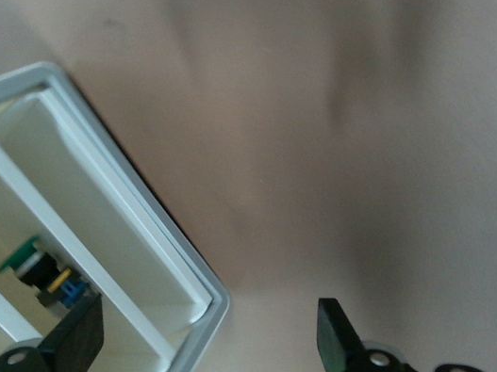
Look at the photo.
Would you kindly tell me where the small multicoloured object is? In the white divided container
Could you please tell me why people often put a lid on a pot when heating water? A lid keeps heat in, so the water boils sooner.
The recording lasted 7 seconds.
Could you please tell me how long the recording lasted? 7 seconds
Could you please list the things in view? Divided container, small multicoloured object, gripper fingers, pale surface
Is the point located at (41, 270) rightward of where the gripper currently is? no
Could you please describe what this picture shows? A white divided container with a grey rim sits on a plain pale surface, with a small multicoloured object inside it and dark gripper fingers at the bottom edge.
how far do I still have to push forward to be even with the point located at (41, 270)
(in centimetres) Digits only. 13.6
